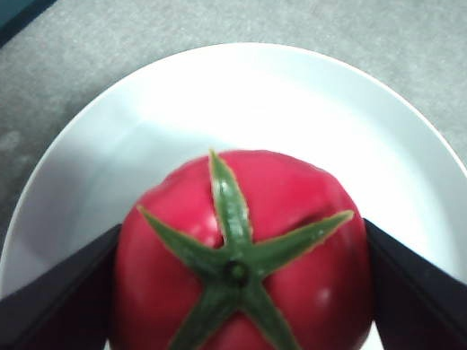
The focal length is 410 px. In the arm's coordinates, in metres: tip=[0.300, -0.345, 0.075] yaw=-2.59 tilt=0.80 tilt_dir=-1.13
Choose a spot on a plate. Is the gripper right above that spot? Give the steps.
Plate: pixel (309, 100)
Spot straight below the gripper: (247, 233)
Offset right in the image ≈ 0.035 m
Offset up in the image ≈ 0.070 m
Image right, in the arm's axes = (cos(yaw), sin(yaw)) = (cos(-2.59), sin(-2.59)) = (-0.852, -0.524)
Image up, in the arm's axes = (-sin(yaw), cos(yaw)) = (0.524, -0.852)
Move = offset right · image right + offset up · image up = 0.035 · (-0.852, -0.524) + 0.070 · (0.524, -0.852) = (0.007, -0.078) m
New position = tip + move = (0.300, -0.345) + (0.007, -0.078) = (0.307, -0.423) m
Length of the move = √(0.007² + (-0.078)²) = 0.078 m
Lined up (within 0.02 m)? 0.078 ≥ 0.02, so no
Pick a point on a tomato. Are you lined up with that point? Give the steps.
Tomato: pixel (242, 279)
Spot straight below the gripper: (247, 233)
Offset right in the image ≈ -0.002 m
Offset up in the image ≈ -0.015 m
Image right, in the arm's axes = (cos(yaw), sin(yaw)) = (cos(-2.59), sin(-2.59)) = (-0.852, -0.524)
Image up, in the arm's axes = (-sin(yaw), cos(yaw)) = (0.524, -0.852)
Move = offset right · image right + offset up · image up = -0.002 · (-0.852, -0.524) + (-0.015) · (0.524, -0.852) = (-0.006, 0.014) m
New position = tip + move = (0.300, -0.345) + (-0.006, 0.014) = (0.294, -0.331) m
Length of the move = √((-0.006)² + 0.014²) = 0.015 m
Lined up (within 0.02 m)? 0.015 < 0.02, so yes
